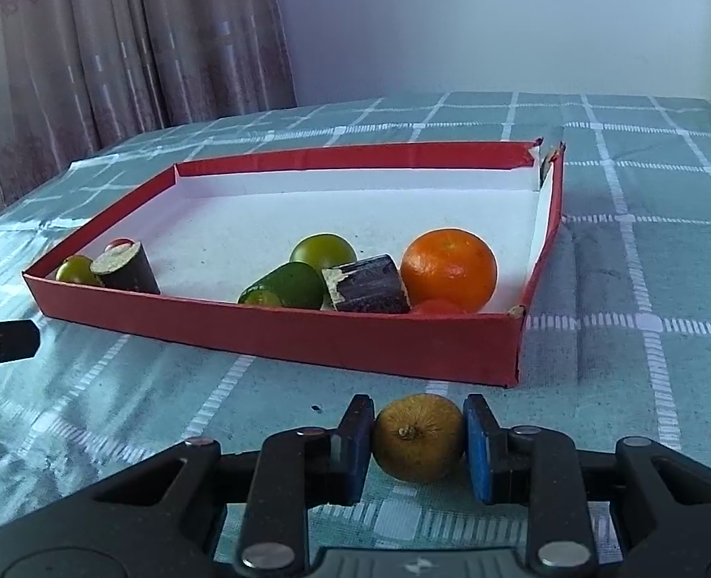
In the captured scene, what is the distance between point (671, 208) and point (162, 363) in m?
0.317

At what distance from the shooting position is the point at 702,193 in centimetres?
29.2

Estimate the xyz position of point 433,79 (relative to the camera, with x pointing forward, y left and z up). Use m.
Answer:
(1.152, -0.182, 0.515)

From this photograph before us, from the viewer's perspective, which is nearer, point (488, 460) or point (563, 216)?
point (488, 460)

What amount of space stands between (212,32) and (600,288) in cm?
130.0

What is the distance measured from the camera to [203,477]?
0.259ft

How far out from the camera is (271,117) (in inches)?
27.36

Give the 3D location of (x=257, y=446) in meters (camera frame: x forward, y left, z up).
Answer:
(0.184, 0.038, -0.060)

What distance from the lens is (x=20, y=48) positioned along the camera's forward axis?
809 millimetres

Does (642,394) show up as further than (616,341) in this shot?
No

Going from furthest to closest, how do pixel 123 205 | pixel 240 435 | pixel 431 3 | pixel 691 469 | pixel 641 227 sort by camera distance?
pixel 431 3 → pixel 123 205 → pixel 641 227 → pixel 240 435 → pixel 691 469

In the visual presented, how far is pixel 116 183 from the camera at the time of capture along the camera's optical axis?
54.9cm

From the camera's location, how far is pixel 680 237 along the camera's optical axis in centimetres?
25.0

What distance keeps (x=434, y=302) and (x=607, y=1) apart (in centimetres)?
98.5

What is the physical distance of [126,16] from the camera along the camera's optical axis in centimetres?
93.1

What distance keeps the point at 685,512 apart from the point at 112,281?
281mm

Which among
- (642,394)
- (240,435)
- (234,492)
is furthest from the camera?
(240,435)

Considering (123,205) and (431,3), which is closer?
(123,205)

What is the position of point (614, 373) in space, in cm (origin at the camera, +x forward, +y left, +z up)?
(17.7, -10.1, -3.4)

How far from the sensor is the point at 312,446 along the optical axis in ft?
0.317

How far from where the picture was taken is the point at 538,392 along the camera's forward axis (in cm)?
18.0

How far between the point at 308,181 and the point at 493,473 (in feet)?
1.066

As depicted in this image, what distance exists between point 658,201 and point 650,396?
0.187 m
